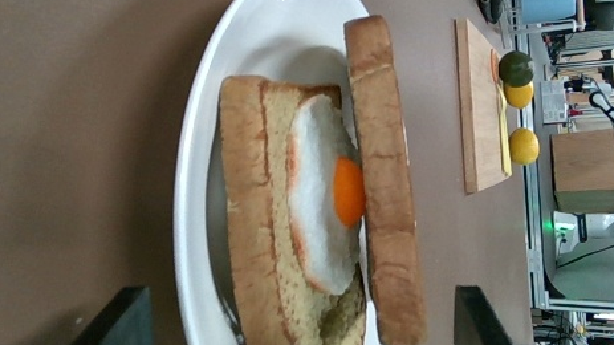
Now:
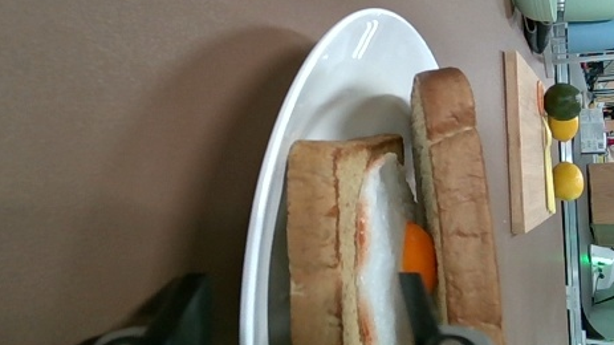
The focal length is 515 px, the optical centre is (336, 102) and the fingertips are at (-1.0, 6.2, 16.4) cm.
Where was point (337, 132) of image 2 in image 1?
[276, 77]
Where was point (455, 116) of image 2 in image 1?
[374, 54]
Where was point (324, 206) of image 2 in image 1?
[253, 130]
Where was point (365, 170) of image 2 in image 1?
[297, 107]
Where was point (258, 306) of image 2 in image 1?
[192, 211]
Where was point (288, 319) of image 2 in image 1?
[226, 232]
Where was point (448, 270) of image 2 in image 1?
[368, 187]
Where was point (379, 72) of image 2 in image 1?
[314, 24]
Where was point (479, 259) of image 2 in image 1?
[394, 177]
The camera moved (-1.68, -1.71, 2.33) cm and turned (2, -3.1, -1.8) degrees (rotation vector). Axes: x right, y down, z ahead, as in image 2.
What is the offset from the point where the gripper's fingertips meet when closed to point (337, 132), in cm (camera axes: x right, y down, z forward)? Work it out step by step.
Same point in image 1: (276, 77)
Lens distortion: small
Corrected for the turn = (276, 77) rotated by (-2, 3.1, 1.8) degrees = (305, 94)
Parallax in y = 94 − 132 = -38 px
Pixels from centre = 94 − 102 = -8 px
Depth = (focal length × move down − pixels from centre × move ahead) ÷ parallax = (515 × (-1.71) − (-8) × 2.33) ÷ (-38) = (-880.65 − (-18.64)) ÷ (-38) = -862.01 ÷ (-38) = 22.7 cm
Right of the camera = (x − centre x) × depth ÷ focal length = (337 − 336) × 22.7 ÷ 515 = 0.0 cm
Down from the camera = (y − centre y) × depth ÷ focal length = (132 − 102) × 22.7 ÷ 515 = 1.3 cm
Offset = (right, down, depth) − fingertips = (0.0, 1.3, 22.7) − (-1.0, 6.2, 16.4) = (1.0, -4.9, 6.3) cm
Between the fingers? no
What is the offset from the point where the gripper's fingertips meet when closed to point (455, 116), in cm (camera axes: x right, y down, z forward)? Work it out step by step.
Same point in image 1: (374, 54)
Lens distortion: small
Corrected for the turn = (374, 54) rotated by (-2, 3.1, 1.8) degrees = (403, 74)
Parallax in x = 403 − 455 = -52 px
Pixels from centre = 403 − 336 = 67 px
Depth = (focal length × move right − pixels from centre × move ahead) ÷ parallax = (515 × (-1.68) − 67 × 2.33) ÷ (-52) = (-865.2 − 156.11) ÷ (-52) = -1021.31 ÷ (-52) = 19.6 cm
Right of the camera = (x − centre x) × depth ÷ focal length = (455 − 336) × 19.6 ÷ 515 = 4.5 cm
Down from the camera = (y − centre y) × depth ÷ focal length = (116 − 102) × 19.6 ÷ 515 = 0.5 cm
Offset = (right, down, depth) − fingertips = (4.5, 0.5, 19.6) − (-1.0, 6.2, 16.4) = (5.5, -5.7, 3.2) cm
Between the fingers? no
